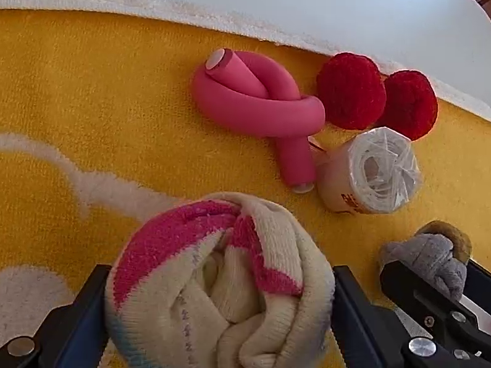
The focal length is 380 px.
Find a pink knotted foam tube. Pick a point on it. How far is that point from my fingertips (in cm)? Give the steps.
Where the fingertips would meet: pixel (221, 271), depth ≈ 13.1 cm
Pink knotted foam tube: pixel (245, 92), depth ≈ 16.2 cm
Forward = object depth - fingertip depth = 16.2 - 13.1 = 3.1 cm
Right of the fingertips ≈ 1.0 cm
Down from the fingertips ≈ -6.9 cm
Total distance = √(forward² + right² + down²) = √(3.1² + 1.0² + (-6.9)²) = 7.6 cm
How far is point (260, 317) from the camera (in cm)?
9.1
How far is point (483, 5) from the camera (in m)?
0.937
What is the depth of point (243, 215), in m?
0.105
